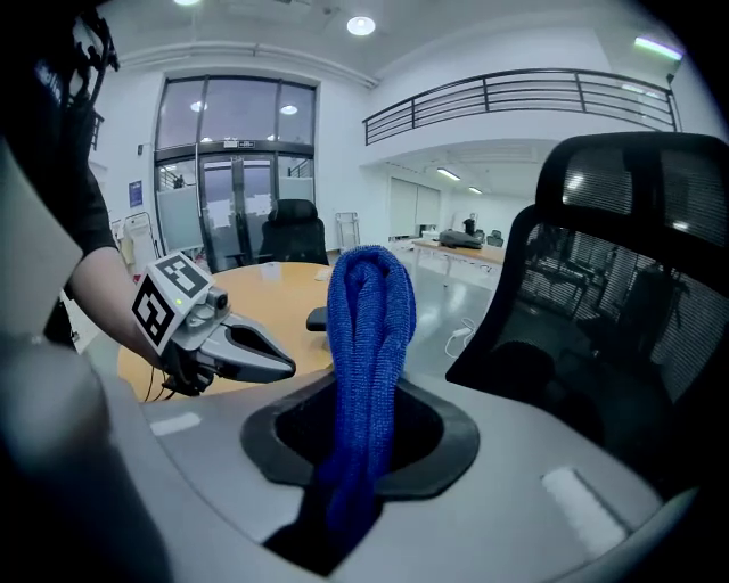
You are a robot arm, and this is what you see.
Q1. distance point 475,174 and point 237,240
I need it in m. Just the number.
A1. 6.31

Q2. distance point 366,329 and point 305,148
I need it in m. Just the number.
A2. 4.85

Q3. distance point 401,313 and point 515,298
I need it in m. Just the number.
A3. 0.36

Q4. distance camera point 515,298
I need it in m. Just the number.
A4. 0.29

Q5. Which is further off, point 475,174 or point 366,329?
A5. point 475,174

Q6. Measured from the camera, is point 412,345 farther than point 237,240?
A6. No

